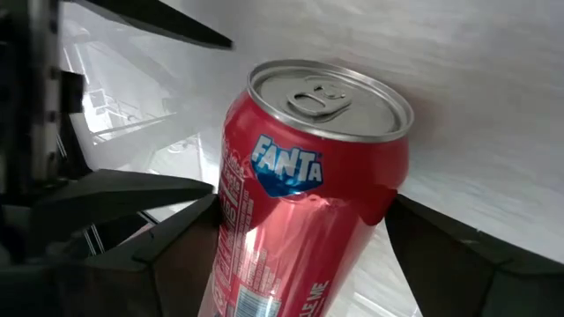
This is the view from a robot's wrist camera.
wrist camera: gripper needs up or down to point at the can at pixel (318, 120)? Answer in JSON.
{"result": "up"}
